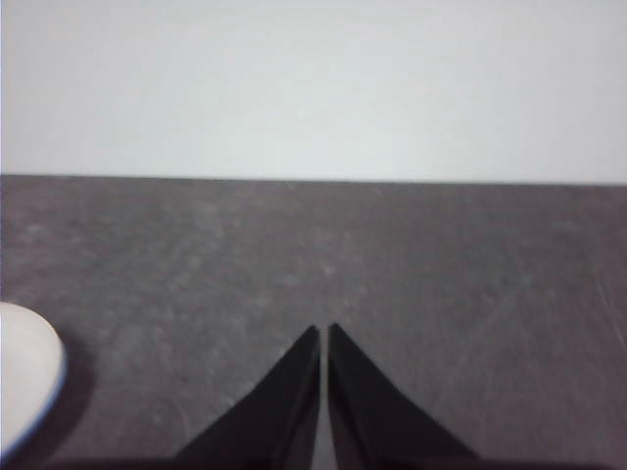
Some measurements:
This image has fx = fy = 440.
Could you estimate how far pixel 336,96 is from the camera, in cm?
Approximately 65.5 centimeters.

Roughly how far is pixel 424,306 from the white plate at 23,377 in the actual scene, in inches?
Close to 13.6 inches.

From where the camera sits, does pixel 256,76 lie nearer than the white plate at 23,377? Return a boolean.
false

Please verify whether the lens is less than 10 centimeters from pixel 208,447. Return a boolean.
true

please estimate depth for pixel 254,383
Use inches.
That's 13.7 inches.

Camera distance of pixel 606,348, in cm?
Somewhere near 37.6 centimeters.

